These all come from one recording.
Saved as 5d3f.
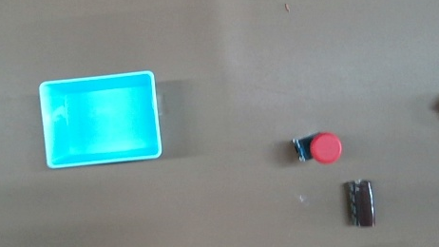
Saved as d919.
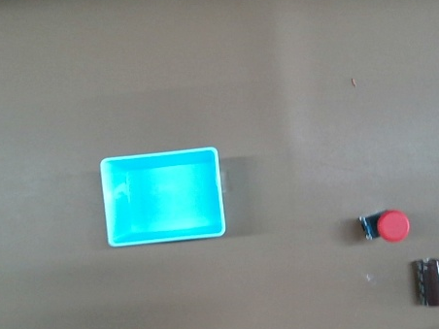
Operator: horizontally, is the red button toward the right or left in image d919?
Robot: right
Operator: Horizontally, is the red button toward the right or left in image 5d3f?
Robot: right
